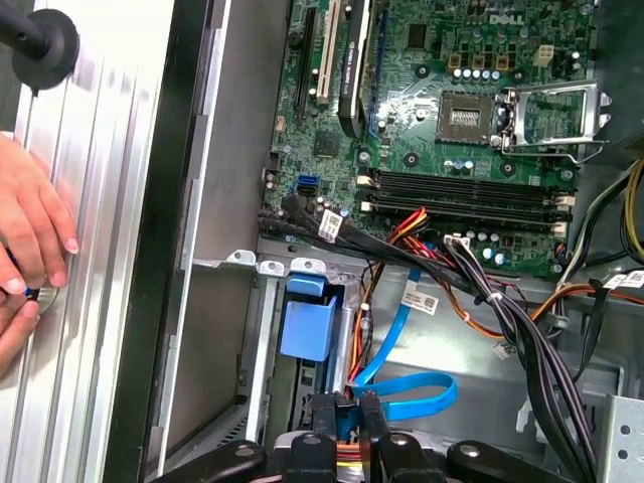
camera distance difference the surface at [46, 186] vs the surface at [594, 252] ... 3.3 inches
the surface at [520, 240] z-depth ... 12.1 inches
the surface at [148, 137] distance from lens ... 15.3 inches
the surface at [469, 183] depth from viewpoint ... 12.2 inches
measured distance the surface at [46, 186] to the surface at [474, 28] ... 16.4 inches
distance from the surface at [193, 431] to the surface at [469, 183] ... 10.5 inches
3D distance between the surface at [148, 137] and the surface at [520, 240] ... 13.7 inches
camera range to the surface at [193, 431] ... 10.2 inches
